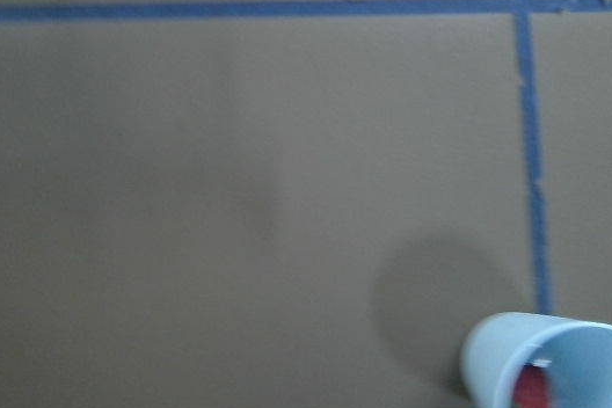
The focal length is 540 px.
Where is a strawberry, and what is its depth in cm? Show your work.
Location: (531, 398)
Endpoints: (511, 405), (549, 405)
Span in the image = 549 - 511 = 38 px
Actual span: about 2.2 cm
Depth = focal length * actual span / span in the image = 540 * 2.2 / 38 = 31.3 cm
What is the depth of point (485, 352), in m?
0.284
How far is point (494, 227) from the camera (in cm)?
31.8
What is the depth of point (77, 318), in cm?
32.1
